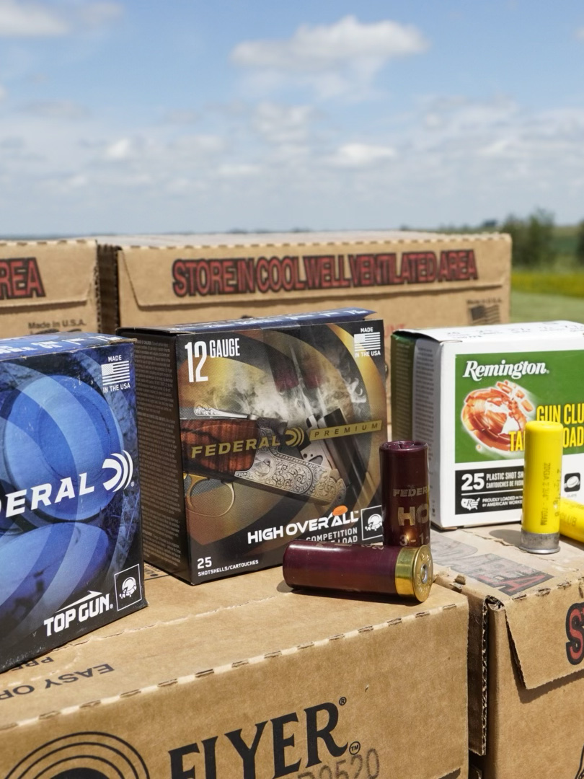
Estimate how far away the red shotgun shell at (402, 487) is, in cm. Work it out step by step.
Endpoints: (403, 440), (407, 546)
Actual size ~ 4.4 cm
Size in the image = sqrt((407 - 403)**2 + (546 - 440)**2) = 106 px
Focal length ~ 830 px
Distance = focal length * actual size / size in the image = 830 * 4.4 / 106 = 34.5 cm
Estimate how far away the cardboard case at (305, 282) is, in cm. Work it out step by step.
Endpoints: (98, 282), (509, 279)
Actual size ~ 26.6 cm
Size in the image = sqrt((509 - 98)**2 + (282 - 279)**2) = 411 px
Distance = focal length * actual size / size in the image = 830 * 26.6 / 411 = 53.7 cm
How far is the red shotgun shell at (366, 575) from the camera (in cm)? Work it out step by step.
Endpoints: (282, 568), (432, 574)
Actual size ~ 5.9 cm
Size in the image = sqrt((432 - 282)**2 + (574 - 568)**2) = 150 px
Distance = focal length * actual size / size in the image = 830 * 5.9 / 150 = 32.6 cm
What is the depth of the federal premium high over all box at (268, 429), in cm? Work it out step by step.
Endpoints: (249, 318), (249, 571)
Actual size ~ 10.6 cm
Size in the image = 571 - 318 = 253 px
Distance = focal length * actual size / size in the image = 830 * 10.6 / 253 = 34.8 cm
